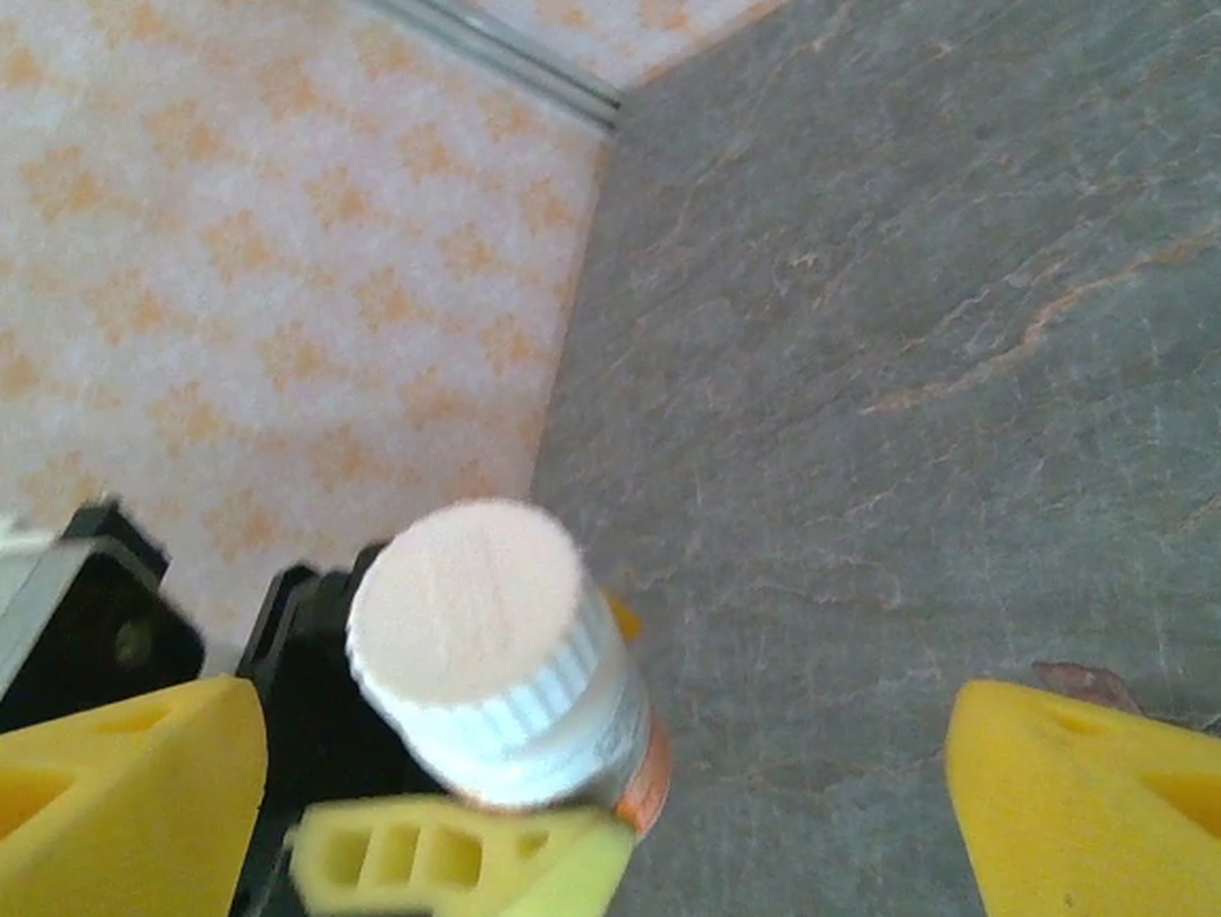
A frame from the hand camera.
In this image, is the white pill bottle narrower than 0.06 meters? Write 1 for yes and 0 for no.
1
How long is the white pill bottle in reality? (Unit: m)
Approximately 0.057 meters
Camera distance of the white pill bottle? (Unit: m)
Approximately 0.131 meters
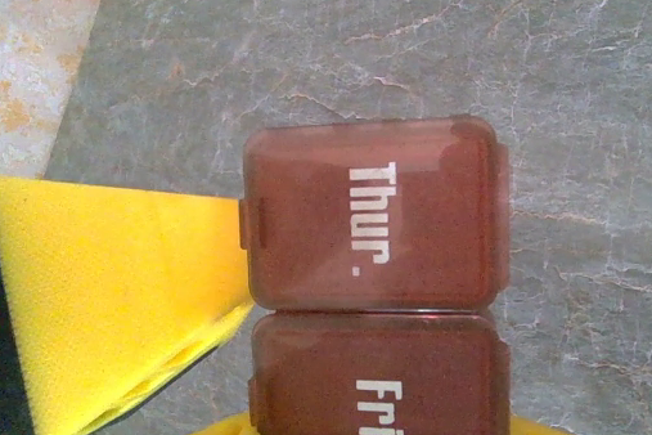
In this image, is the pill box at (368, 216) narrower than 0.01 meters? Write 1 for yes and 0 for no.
0
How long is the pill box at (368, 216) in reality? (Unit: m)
Approximately 0.041 meters
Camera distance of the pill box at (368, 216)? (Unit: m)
Approximately 0.074 meters
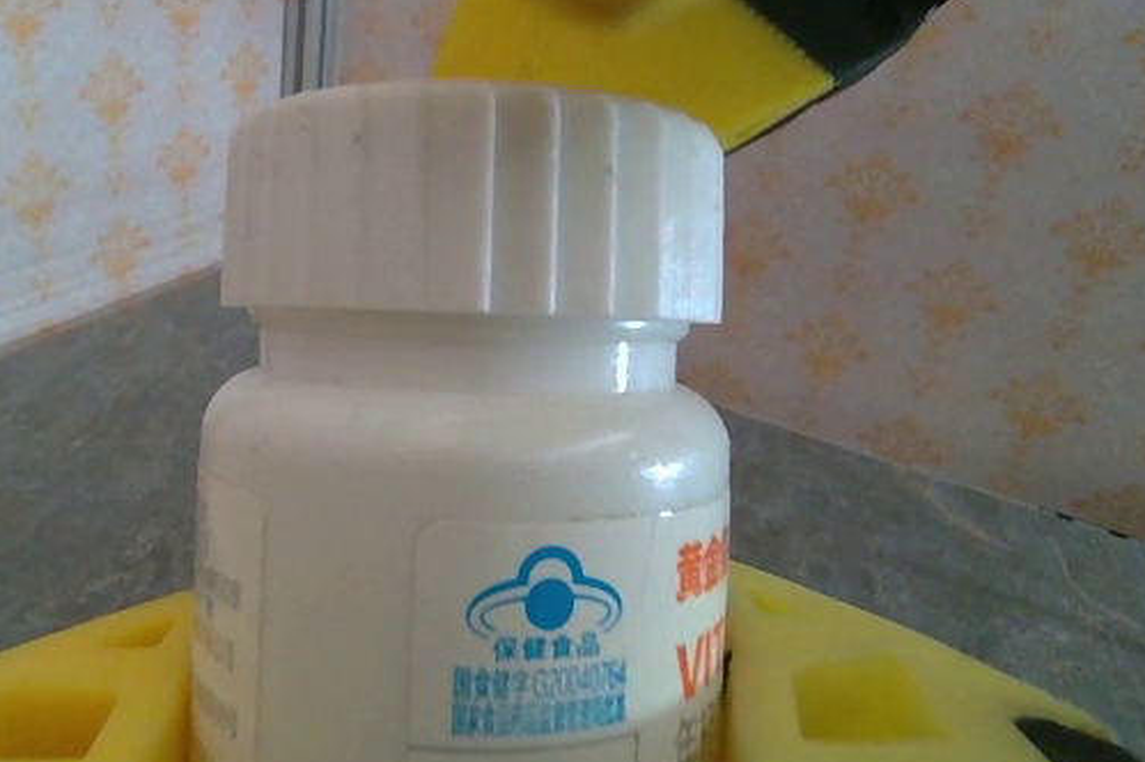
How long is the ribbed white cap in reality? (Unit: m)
Approximately 0.037 meters
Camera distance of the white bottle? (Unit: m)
Approximately 0.056 meters
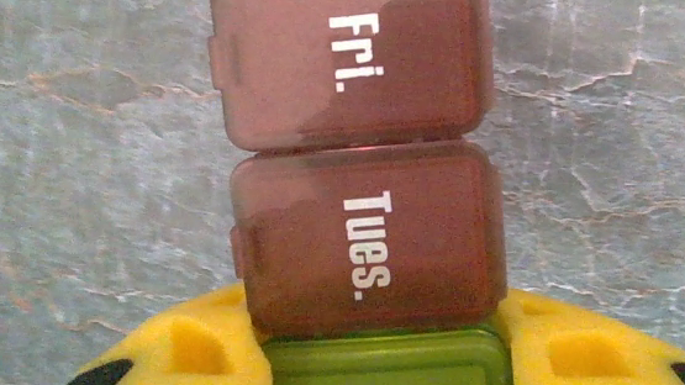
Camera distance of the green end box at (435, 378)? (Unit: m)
Approximately 0.060 meters
